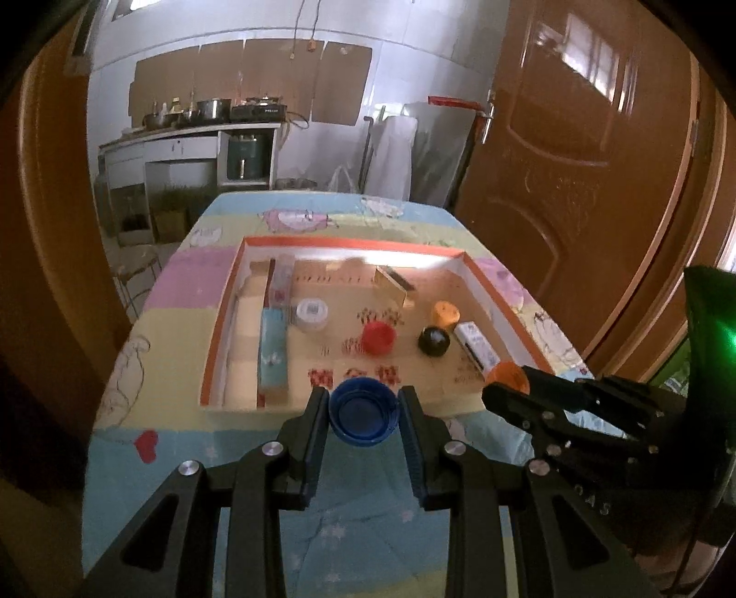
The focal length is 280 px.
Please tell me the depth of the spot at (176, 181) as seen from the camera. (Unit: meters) 1.436 meters
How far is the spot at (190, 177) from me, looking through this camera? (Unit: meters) 1.448 meters
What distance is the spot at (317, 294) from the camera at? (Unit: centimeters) 28.9 centimeters
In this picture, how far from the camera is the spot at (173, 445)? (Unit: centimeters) 14.8 centimeters
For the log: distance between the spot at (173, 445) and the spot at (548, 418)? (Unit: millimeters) 227 millimeters
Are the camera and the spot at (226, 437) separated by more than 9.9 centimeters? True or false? true
